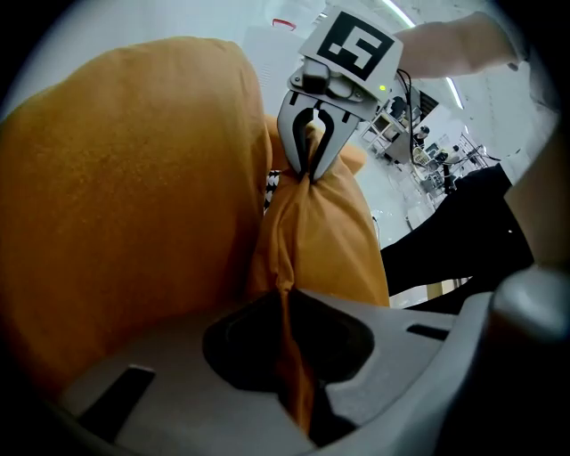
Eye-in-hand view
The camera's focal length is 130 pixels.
Of the two, point (295, 264) and point (331, 302), the one nearest the camera is point (331, 302).
Relative to the camera, point (379, 213) sits at a depth of 1333 millimeters.
The vector from point (397, 151) to point (295, 264) has a length of 3085 millimeters.
Seen from the camera, point (397, 151) lies further off than point (301, 203) by about 1756 millimeters.
The estimated depth of point (300, 238) from the camera is 132 millimeters.
